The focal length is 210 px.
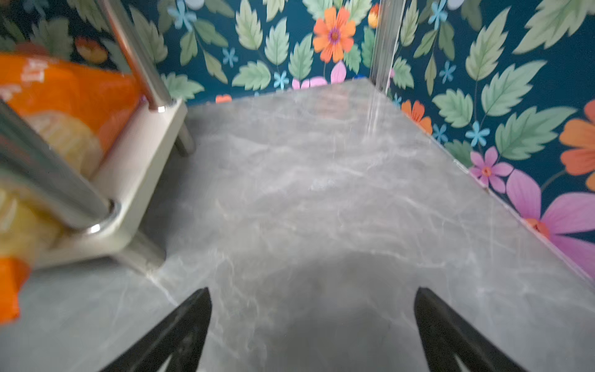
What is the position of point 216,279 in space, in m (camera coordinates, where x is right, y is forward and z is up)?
(-0.081, 0.177, -0.080)

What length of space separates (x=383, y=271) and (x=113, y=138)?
27.7cm

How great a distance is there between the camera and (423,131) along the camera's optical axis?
30.6 centimetres

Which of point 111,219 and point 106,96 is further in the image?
point 106,96

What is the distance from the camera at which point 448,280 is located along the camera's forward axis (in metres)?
0.169

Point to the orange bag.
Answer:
(64,93)

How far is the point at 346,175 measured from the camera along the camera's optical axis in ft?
0.832

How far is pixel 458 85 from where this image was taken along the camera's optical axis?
1.023 feet

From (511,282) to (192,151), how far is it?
14.58 inches

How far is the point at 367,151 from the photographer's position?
0.281 metres

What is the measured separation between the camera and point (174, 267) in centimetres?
18.6

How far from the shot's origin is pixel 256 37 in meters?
0.382

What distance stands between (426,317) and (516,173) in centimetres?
28.2

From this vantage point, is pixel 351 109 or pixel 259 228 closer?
pixel 259 228

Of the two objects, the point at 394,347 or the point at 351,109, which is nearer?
the point at 394,347

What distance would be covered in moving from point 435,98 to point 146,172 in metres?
0.417

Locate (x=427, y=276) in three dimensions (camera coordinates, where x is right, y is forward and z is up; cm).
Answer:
(9.6, 17.2, -7.5)

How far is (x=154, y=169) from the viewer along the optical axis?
0.183 metres
